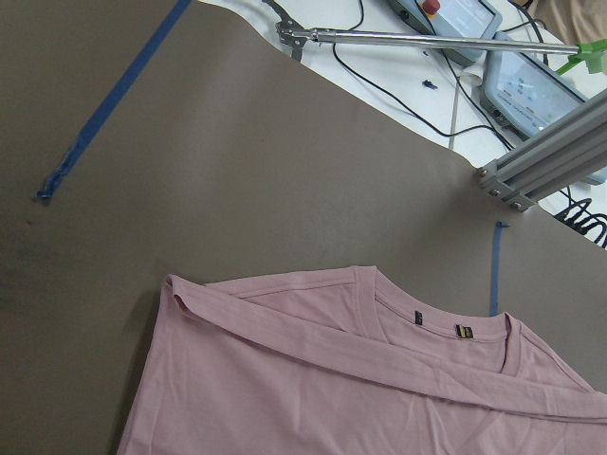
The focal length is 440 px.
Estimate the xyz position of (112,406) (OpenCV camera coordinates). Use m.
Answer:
(-0.115, 0.106, 0.265)

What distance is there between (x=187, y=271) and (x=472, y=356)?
26.8cm

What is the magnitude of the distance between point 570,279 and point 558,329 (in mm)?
78

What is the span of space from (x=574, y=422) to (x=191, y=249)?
0.401 m

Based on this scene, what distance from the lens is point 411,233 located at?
432 mm

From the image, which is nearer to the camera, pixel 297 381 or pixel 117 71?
pixel 297 381

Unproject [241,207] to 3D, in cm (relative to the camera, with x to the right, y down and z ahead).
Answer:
(-5.1, -1.9, 35.9)

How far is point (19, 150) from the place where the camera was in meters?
0.299

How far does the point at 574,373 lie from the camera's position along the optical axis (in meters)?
0.457

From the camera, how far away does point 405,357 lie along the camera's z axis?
37.0 cm

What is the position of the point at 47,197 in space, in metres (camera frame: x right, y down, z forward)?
(-0.172, -0.022, 0.295)

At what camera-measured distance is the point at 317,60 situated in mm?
639

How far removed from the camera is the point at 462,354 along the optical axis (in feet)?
1.311

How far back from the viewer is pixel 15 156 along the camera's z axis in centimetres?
29.7

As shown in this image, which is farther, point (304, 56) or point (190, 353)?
point (304, 56)

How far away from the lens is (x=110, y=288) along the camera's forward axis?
291 mm

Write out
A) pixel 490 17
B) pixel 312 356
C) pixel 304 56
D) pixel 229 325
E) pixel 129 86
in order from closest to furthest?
pixel 229 325 < pixel 312 356 < pixel 129 86 < pixel 304 56 < pixel 490 17

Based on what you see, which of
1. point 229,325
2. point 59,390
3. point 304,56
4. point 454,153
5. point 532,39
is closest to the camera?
point 59,390

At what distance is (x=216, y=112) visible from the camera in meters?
0.386

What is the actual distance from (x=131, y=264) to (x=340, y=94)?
0.283 meters

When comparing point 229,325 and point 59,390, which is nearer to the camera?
point 59,390

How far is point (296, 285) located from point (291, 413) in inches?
3.73

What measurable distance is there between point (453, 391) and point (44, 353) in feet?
1.022
